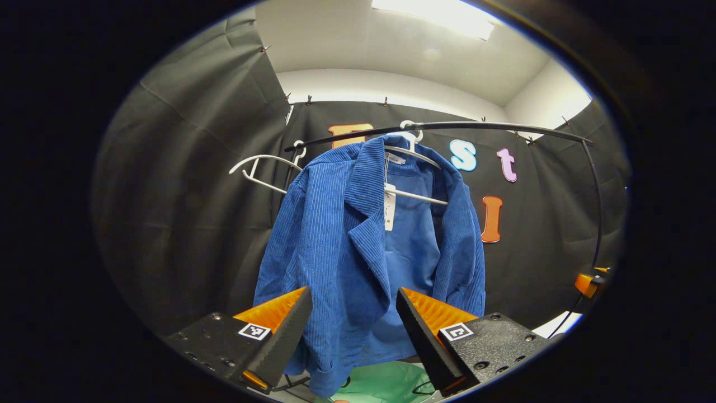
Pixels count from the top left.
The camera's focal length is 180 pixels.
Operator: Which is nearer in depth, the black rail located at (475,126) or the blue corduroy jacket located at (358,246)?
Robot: the blue corduroy jacket
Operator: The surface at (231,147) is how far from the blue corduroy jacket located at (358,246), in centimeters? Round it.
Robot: roughly 75 centimeters
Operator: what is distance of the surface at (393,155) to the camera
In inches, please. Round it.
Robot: roughly 14 inches
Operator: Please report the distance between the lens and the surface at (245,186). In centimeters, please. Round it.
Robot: roughly 77 centimeters
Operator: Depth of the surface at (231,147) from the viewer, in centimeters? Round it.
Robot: roughly 60 centimeters
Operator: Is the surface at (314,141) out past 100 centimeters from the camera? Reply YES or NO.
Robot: NO
